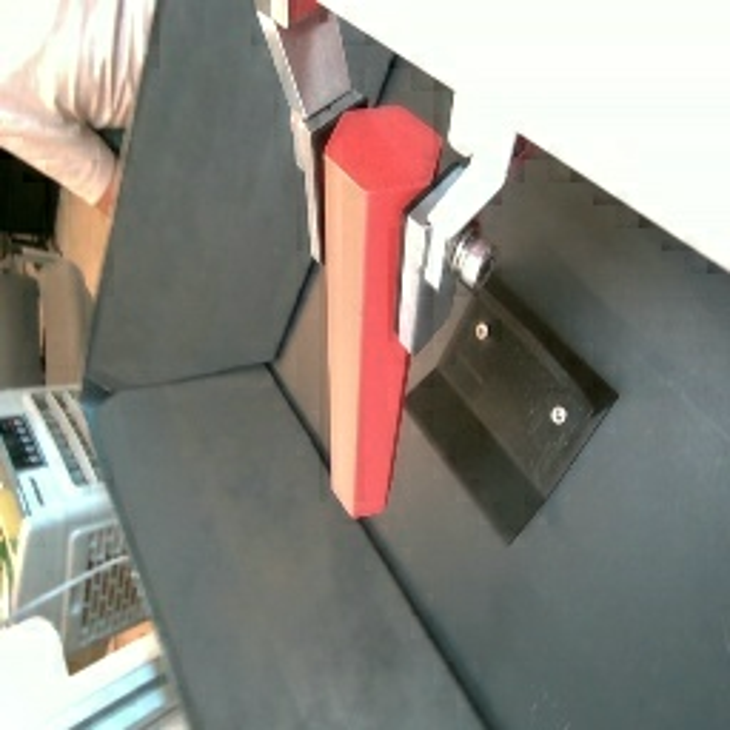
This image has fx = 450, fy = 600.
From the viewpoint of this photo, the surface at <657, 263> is 289 mm away.
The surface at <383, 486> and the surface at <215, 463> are 336 mm apart.
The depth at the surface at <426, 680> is 385 mm.
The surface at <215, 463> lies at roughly 496 mm from the camera.
